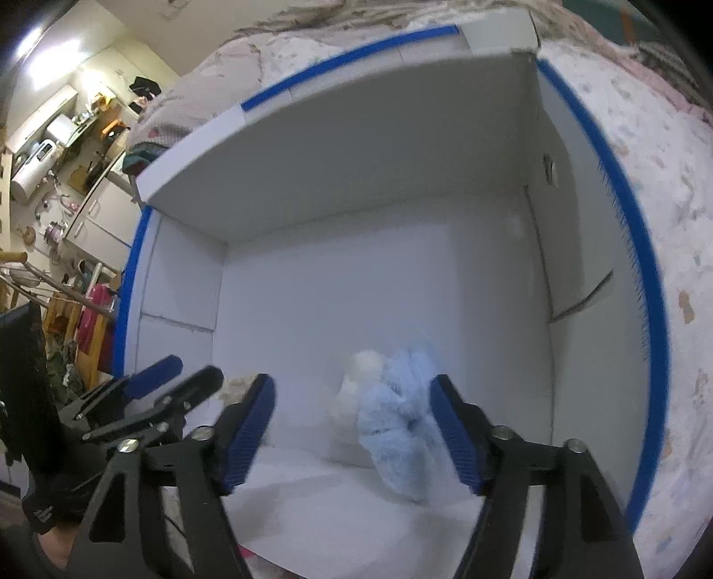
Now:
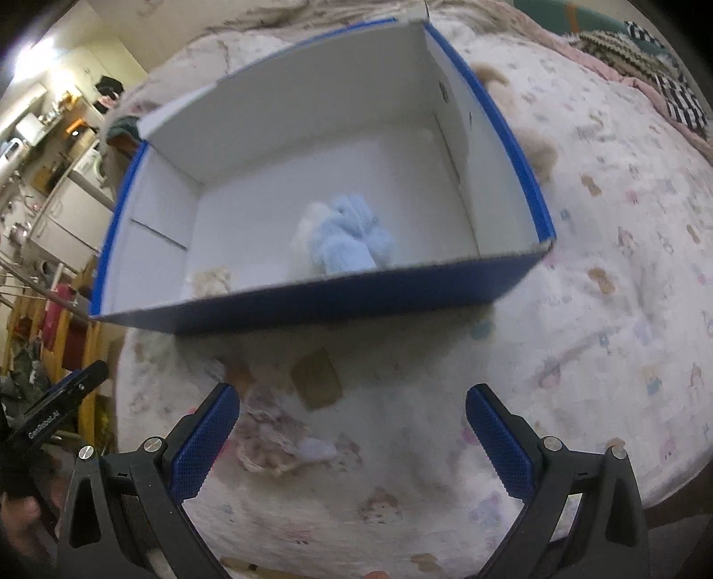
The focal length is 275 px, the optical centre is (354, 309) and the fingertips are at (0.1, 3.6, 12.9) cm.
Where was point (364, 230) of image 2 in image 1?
[423, 412]
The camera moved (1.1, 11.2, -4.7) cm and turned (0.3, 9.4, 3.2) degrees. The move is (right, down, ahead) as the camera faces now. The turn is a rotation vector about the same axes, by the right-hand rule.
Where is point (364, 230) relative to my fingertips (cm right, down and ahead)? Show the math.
In image 1: (423, 412)
Lens distortion: small
Corrected for the turn = (423, 412) rotated by (-0.3, -9.4, -3.2) degrees = (382, 408)
Parallax in y = 408 - 230 = 178 px
Pixels from centre = 408 - 309 = 99 px
Depth = (focal length · move down - pixels from centre · move ahead) / parallax = (275 · 11.2 - 99 · (-4.7)) / 178 = (3080 - (-465.3)) / 178 = 3545.3 / 178 = 19.9 cm
Right of the camera = (x - centre x) · depth / focal length = (364 - 354) · 19.9 / 275 = 0.7 cm
Down from the camera = (y - centre y) · depth / focal length = (230 - 309) · 19.9 / 275 = -5.7 cm
From the fingertips = (right, down, depth) - fingertips = (0.7, -5.7, 19.9) - (0.1, 3.6, 12.9) = (0.6, -9.3, 7.0) cm
Between the fingers? no
